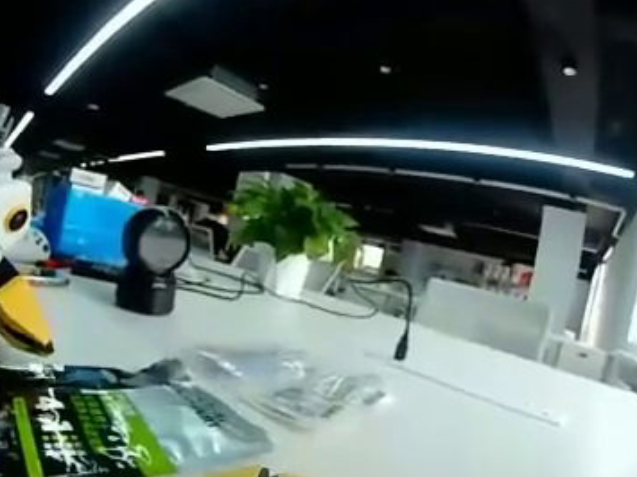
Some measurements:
[request] Roughly how far is point (264,456) from the green packet located at (106,427) in the actual scene? Tell me briefly.
[reply] From point (264,456) to the green packet located at (106,427) it is 91 mm.
[request] Compared with the green packet located at (106,427), is point (264,456) farther from the camera?
[reply] yes
[request] Which of point (74,443) and point (454,180) is the camera farther from? Tell me briefly.
[reply] Of point (74,443) and point (454,180), the camera is farther from point (454,180).
[request] Find how much deeper point (424,235) is than point (309,377) in this image. Tell me briefly.
[reply] With point (309,377) set to zero depth, point (424,235) sits at 5121 mm.
[request] How far back from the lens is point (165,345)? Tell me briefly.
[reply] Relative to the camera, point (165,345) sits at a depth of 343 mm.
[request] Tell me if point (311,346) is beyond 200 mm from the camera.
[reply] yes
[request] Measure how far point (454,180) and point (309,377) are from each other. Tell me briefly.
[reply] A straight line from point (454,180) to point (309,377) would be 5035 mm long.
[request] Point (74,443) from point (165,345), distance? Tell me briefly.
[reply] The estimated distance from point (165,345) to point (74,443) is 215 mm.
